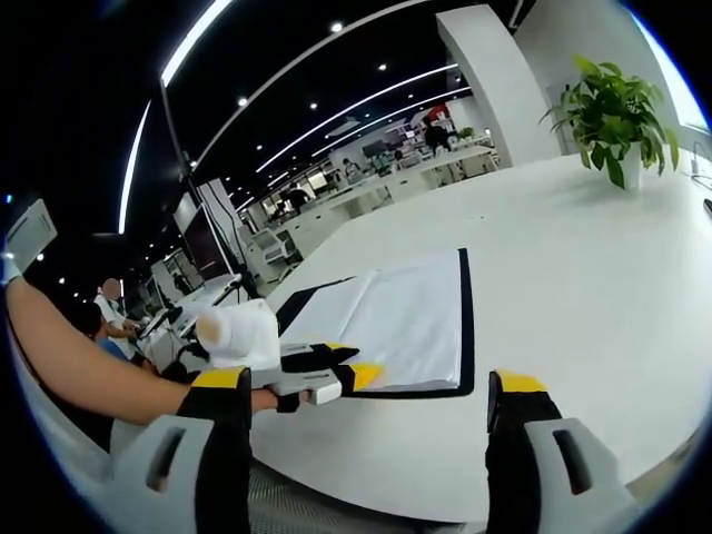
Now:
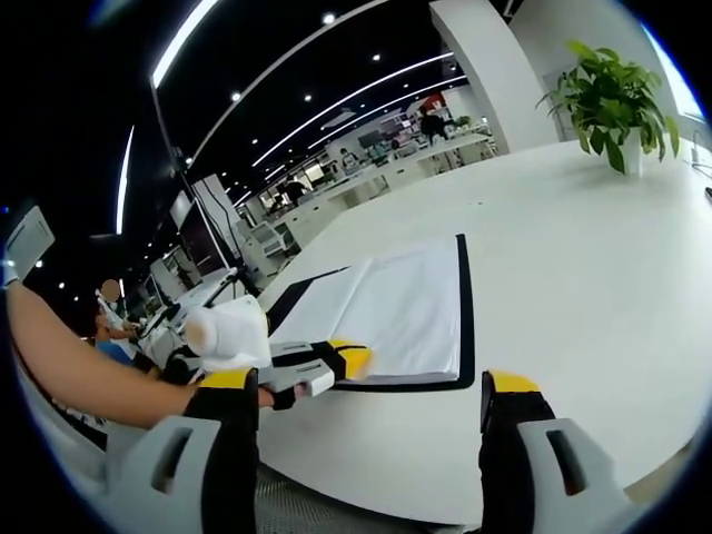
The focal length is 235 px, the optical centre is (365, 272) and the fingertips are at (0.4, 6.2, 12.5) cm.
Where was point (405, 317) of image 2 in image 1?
[409, 329]
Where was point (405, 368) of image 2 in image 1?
[409, 378]
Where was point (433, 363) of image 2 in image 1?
[436, 371]
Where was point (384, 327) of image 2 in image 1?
[389, 338]
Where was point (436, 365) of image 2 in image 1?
[439, 373]
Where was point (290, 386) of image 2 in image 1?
[296, 391]
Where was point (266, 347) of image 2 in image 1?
[276, 348]
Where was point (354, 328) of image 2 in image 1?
[359, 338]
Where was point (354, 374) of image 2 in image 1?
[362, 385]
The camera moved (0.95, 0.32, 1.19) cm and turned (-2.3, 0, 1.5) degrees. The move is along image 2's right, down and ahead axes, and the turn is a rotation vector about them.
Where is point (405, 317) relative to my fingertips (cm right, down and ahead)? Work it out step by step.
In image 1: (409, 329)
Lens distortion: small
Without the rotation = (409, 329) rotated by (2.3, 0, -1.5) degrees = (410, 318)
Parallax in x = 410 - 405 = 5 px, too small to triangulate
Depth by eye ≈ 29.4 cm
Right of the camera ≈ 5.1 cm
Down from the camera ≈ 5.8 cm
Offset = (right, down, depth) - fingertips = (5.1, 5.8, 29.4) - (0.4, 6.2, 12.5) = (4.7, -0.4, 16.9) cm
Between the fingers? no
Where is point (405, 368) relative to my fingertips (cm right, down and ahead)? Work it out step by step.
In image 1: (409, 378)
Lens distortion: small
Without the rotation = (409, 378) rotated by (2.3, 0, -1.5) degrees = (411, 366)
Parallax in x = 411 - 405 = 6 px, too small to triangulate
Depth by eye ≈ 22.4 cm
Right of the camera ≈ 4.1 cm
Down from the camera ≈ 9.9 cm
Offset = (right, down, depth) - fingertips = (4.1, 9.9, 22.4) - (0.4, 6.2, 12.5) = (3.7, 3.7, 9.9) cm
Between the fingers? no
